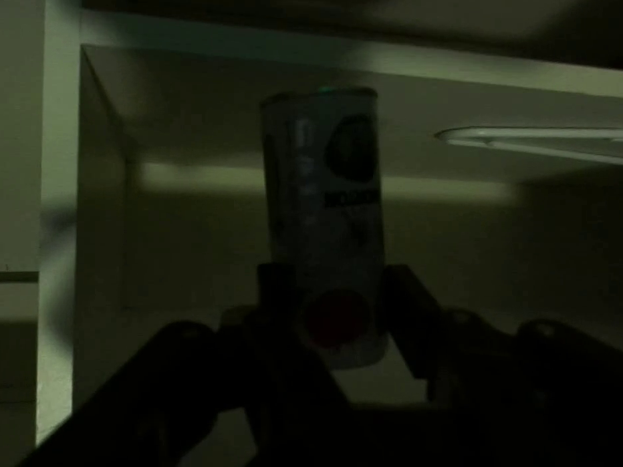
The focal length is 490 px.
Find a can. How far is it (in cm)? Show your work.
Pixel: (320, 135)
Opposite edges: (269, 231), (382, 226)
Size in the image = sqrt((382 - 269)^2 + (231 - 226)^2) = 113 px
Physical size: about 3.7 cm
Distance from the camera = focal length * physical size / size in the image = 490 * 3.7 / 113 = 16.0 cm
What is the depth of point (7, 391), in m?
0.525
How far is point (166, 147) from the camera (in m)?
0.453
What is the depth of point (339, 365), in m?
0.157
